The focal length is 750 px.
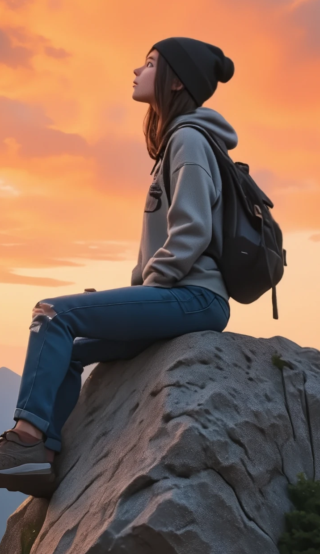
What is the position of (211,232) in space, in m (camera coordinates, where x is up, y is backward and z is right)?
(0.30, -5.13, 0.35)

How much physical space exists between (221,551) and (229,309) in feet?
5.89

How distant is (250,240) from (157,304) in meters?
0.82

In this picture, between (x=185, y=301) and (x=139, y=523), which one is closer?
(x=139, y=523)

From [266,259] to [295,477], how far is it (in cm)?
150

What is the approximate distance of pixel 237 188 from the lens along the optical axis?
535 centimetres

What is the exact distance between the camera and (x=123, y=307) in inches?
197

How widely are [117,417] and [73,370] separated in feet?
1.98

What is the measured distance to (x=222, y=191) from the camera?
541cm

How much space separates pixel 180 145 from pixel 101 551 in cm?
269

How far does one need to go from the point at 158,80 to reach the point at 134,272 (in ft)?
4.79

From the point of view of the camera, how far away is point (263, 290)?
551 cm

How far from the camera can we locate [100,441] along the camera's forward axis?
17.4ft

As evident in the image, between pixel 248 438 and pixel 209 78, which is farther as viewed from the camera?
pixel 209 78

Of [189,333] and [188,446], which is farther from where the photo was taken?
[189,333]

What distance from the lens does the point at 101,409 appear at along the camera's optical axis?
18.5ft

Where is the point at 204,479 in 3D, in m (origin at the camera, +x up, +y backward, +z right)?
(-1.18, -4.41, 0.26)

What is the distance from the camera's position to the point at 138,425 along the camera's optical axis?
494 cm

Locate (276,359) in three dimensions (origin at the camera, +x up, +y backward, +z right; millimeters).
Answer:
(-599, -5488, 843)

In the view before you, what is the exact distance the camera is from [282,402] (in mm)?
5248

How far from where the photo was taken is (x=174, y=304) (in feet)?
16.7
